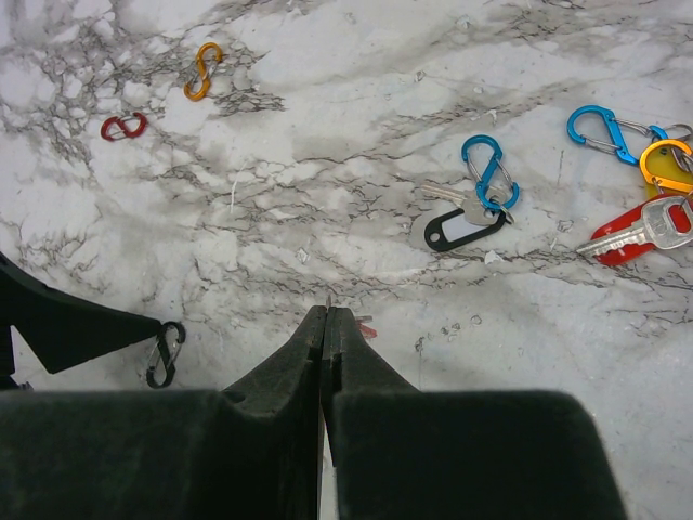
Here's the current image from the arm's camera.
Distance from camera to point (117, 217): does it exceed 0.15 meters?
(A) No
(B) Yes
B

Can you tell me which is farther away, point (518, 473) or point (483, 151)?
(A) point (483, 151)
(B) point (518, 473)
A

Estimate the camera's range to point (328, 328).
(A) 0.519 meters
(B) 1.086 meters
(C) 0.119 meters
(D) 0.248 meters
C

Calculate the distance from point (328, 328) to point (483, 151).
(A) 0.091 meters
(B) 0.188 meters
B

